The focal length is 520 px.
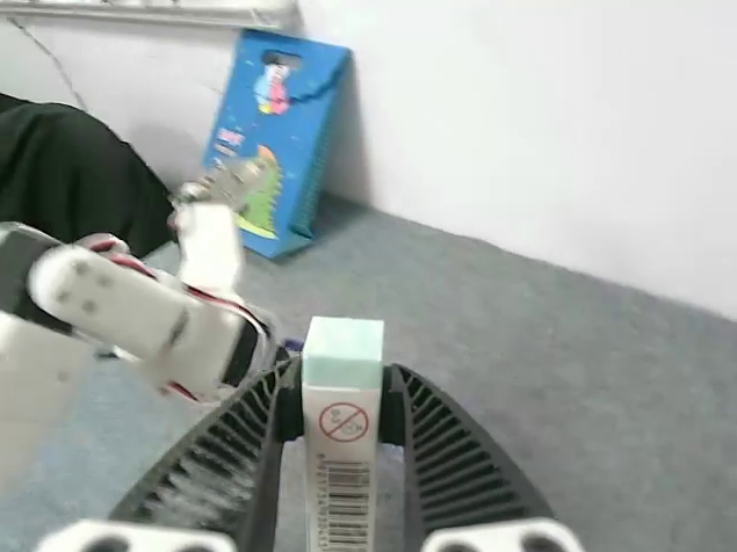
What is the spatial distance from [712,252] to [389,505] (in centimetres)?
37.4

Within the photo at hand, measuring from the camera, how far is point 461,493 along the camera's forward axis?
8.6 centimetres

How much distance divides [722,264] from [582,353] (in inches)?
6.24

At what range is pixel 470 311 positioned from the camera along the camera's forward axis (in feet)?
1.777

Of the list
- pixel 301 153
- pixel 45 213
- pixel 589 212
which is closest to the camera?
pixel 589 212

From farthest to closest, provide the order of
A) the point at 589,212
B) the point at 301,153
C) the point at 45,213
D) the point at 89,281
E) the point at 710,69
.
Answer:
the point at 45,213 > the point at 301,153 > the point at 589,212 > the point at 710,69 > the point at 89,281

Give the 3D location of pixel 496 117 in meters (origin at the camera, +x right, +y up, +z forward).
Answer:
(0.136, 0.168, 0.555)

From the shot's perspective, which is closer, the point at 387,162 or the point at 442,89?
the point at 442,89

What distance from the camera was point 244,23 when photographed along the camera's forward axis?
691mm

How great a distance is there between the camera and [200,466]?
89mm

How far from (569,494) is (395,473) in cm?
12.9

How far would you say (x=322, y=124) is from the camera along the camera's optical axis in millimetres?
633

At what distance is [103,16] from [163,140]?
23.0 centimetres

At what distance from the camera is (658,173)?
476 mm

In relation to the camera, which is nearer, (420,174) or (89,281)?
(89,281)

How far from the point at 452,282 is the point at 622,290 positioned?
0.568ft

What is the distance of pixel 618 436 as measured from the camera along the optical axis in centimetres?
41.0

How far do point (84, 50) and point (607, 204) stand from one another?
1034mm

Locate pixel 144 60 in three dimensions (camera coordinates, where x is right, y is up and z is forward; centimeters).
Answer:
(-39.2, 37.8, 93.3)

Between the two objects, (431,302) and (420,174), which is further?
(420,174)

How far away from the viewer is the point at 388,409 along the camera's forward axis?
0.121 meters

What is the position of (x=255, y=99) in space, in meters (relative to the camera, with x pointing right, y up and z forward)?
(-0.148, 0.234, 0.698)

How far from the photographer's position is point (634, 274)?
543mm
